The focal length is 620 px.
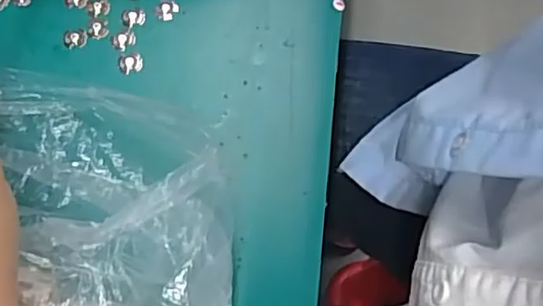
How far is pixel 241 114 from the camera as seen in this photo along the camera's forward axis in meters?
0.253

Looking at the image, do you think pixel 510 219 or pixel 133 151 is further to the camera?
pixel 510 219

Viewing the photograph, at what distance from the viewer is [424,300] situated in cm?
30.8

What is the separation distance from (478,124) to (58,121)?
187mm

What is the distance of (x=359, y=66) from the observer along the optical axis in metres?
0.525

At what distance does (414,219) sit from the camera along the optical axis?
41.0 centimetres

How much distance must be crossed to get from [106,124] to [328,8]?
0.356 feet

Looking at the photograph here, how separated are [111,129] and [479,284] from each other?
16.8cm

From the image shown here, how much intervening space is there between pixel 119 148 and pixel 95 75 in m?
0.035

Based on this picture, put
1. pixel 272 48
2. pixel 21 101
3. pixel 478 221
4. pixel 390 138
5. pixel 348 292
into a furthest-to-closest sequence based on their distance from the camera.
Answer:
pixel 348 292
pixel 390 138
pixel 478 221
pixel 272 48
pixel 21 101

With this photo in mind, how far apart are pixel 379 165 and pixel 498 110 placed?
0.617 feet

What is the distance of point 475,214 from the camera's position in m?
0.320

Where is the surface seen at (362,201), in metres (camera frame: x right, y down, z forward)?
(0.065, 0.034, 0.476)

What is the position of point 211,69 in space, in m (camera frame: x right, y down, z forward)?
(-0.025, -0.035, 0.257)

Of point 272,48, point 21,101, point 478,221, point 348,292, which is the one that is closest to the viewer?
point 21,101

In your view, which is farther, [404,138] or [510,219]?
[404,138]

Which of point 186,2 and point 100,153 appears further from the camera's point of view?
point 186,2

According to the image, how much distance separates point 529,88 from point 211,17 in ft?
0.461

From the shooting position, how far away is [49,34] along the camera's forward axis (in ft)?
0.853

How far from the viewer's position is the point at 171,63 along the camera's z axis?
0.257 meters

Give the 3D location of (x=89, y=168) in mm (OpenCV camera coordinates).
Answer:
(-71, 6, 238)

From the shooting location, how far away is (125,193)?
235 millimetres

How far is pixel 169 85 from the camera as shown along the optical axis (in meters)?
0.253
